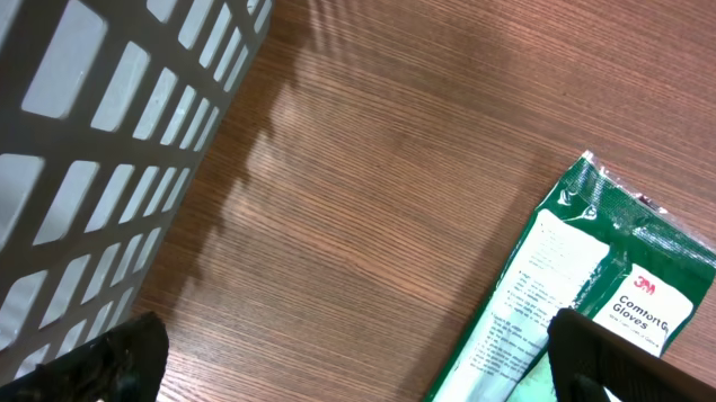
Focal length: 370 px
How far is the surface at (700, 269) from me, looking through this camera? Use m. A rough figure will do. approximately 0.25 m
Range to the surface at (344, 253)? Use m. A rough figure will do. approximately 0.25 m
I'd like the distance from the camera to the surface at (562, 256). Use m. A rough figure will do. approximately 0.24 m
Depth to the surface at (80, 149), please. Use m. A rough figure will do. approximately 0.11 m
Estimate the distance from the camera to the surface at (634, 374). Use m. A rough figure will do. approximately 0.06 m
